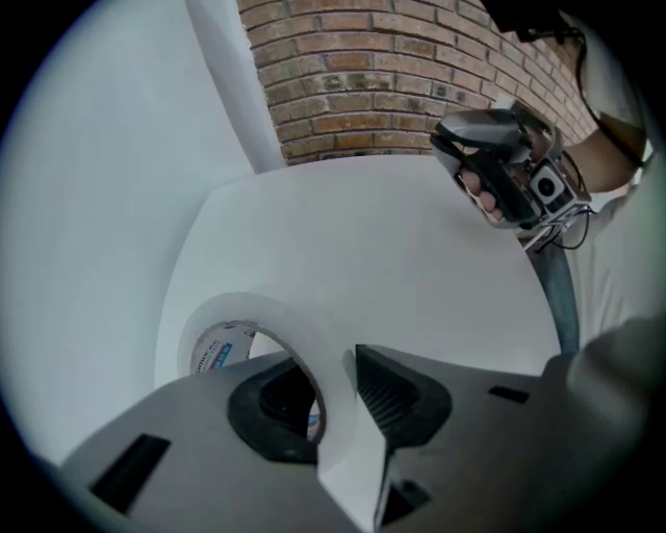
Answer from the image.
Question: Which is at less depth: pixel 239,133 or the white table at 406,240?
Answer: The nearer one is the white table at 406,240.

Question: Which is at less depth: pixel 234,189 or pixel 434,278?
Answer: The nearer one is pixel 434,278.

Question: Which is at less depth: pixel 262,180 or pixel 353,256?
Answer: The nearer one is pixel 353,256.

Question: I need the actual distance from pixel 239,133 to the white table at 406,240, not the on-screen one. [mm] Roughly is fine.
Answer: I get 392 mm.

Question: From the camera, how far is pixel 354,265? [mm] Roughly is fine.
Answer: I'd estimate 190 mm.

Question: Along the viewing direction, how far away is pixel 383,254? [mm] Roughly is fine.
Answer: Its depth is about 194 mm.

